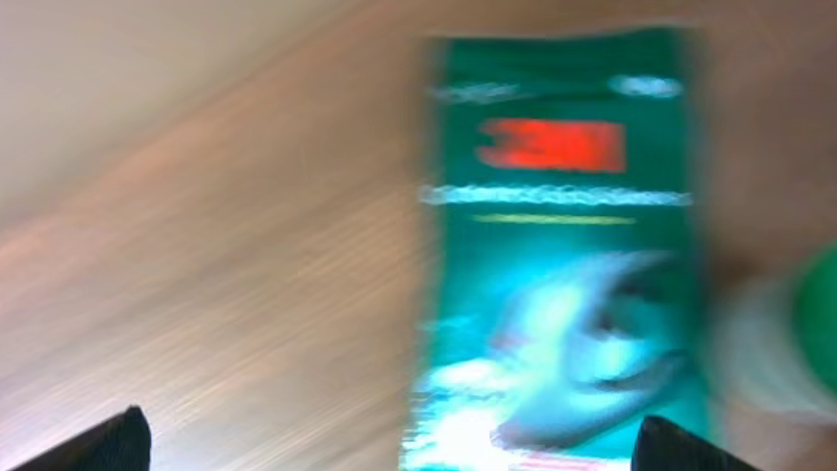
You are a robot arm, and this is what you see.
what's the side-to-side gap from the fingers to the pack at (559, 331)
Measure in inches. Close to 3.2 inches right.
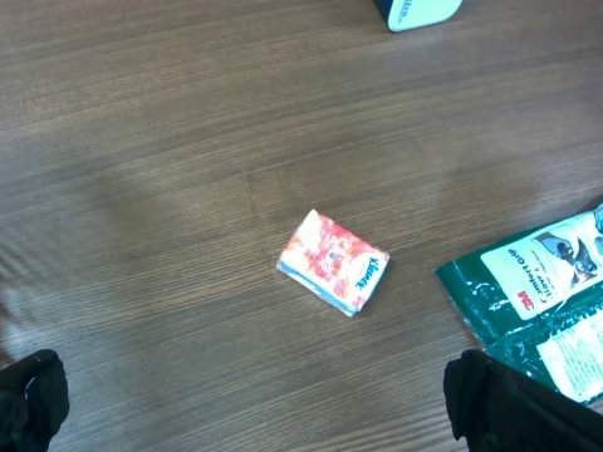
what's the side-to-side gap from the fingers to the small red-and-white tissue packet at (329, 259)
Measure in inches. Close to 2.1 inches right.
